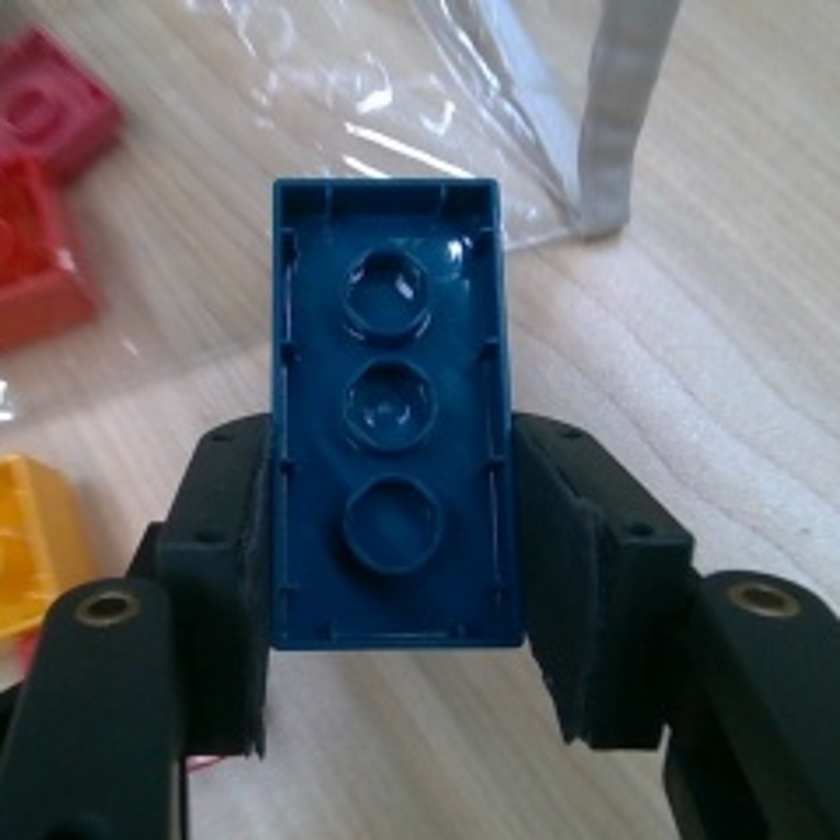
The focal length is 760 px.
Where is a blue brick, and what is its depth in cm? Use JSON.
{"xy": [393, 491], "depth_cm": 10.1}
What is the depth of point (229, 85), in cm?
18.3
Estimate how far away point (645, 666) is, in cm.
7.3
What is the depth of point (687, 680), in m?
0.071
